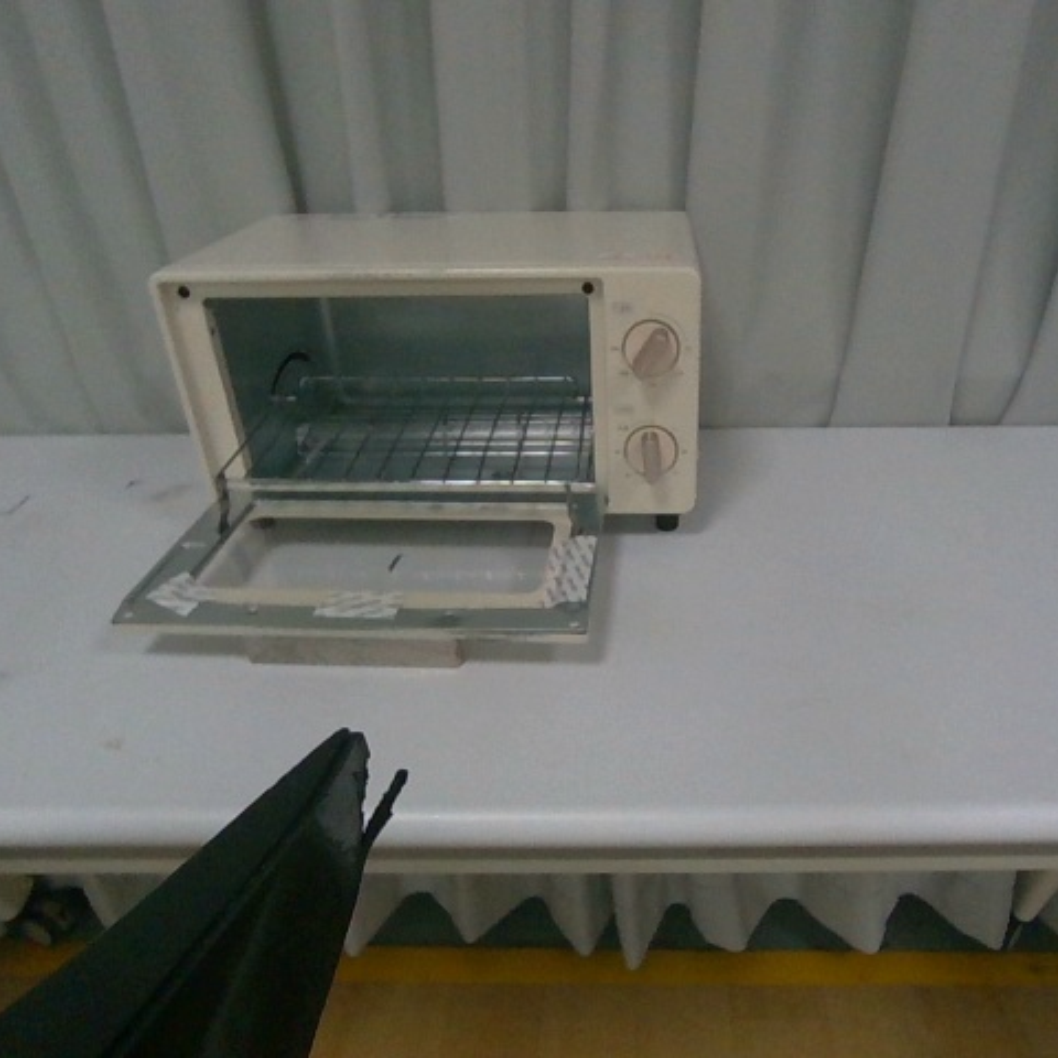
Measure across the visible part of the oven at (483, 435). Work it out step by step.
Actual size ≈ 35.2 cm
Edge pixels: (195, 438), (695, 433)
Apparent size = √((695 − 195)² + (438 − 433)²) = 500 px
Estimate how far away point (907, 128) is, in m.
0.660
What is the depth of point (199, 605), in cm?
52.9
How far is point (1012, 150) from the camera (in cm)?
68.6
